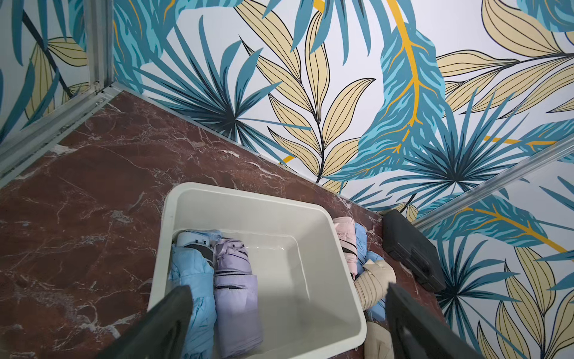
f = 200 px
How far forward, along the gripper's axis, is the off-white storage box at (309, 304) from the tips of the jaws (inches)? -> 7 in
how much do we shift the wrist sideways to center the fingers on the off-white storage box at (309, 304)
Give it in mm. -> Right: 45 mm
